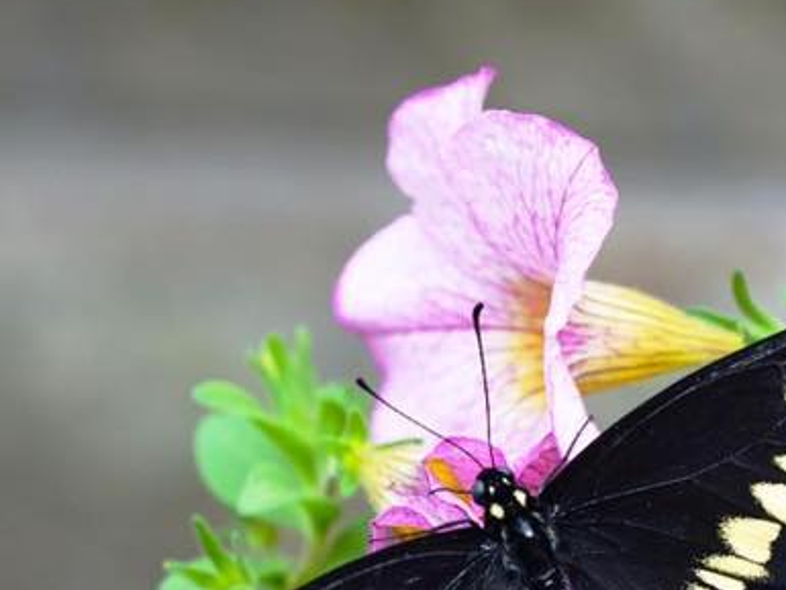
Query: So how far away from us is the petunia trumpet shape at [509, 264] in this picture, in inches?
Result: 12.1 in or so.
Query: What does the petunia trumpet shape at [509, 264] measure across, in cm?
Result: Looks like 3.3 cm.
